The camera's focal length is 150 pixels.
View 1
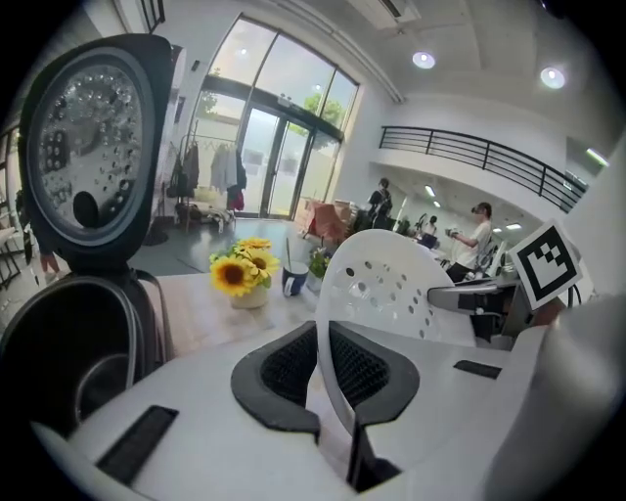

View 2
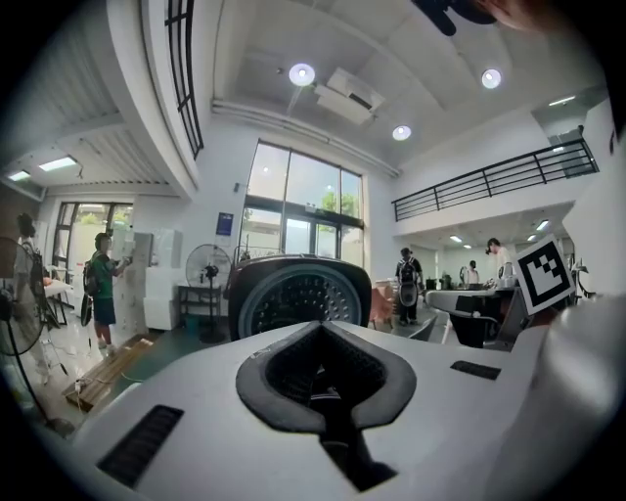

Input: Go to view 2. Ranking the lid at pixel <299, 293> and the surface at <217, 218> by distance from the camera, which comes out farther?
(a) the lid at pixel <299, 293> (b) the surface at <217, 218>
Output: (b) the surface at <217, 218>
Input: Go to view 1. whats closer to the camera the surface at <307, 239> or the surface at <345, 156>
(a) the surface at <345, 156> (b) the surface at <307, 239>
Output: (b) the surface at <307, 239>
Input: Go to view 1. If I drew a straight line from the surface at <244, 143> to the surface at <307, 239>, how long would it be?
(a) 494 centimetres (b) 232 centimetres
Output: (b) 232 centimetres
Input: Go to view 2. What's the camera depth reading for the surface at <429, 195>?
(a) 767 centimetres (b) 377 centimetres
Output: (b) 377 centimetres
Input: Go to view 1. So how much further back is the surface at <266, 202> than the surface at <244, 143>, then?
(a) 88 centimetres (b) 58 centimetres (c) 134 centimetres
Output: (a) 88 centimetres
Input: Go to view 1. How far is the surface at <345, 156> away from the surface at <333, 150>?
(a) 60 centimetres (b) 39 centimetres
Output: (b) 39 centimetres
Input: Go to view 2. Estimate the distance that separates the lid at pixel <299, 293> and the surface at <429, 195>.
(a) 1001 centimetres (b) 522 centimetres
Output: (b) 522 centimetres
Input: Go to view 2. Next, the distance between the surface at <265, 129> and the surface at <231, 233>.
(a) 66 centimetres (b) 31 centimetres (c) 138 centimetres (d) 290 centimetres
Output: (d) 290 centimetres
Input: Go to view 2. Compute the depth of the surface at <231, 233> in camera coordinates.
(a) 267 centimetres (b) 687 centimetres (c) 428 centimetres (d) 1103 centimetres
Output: (a) 267 centimetres
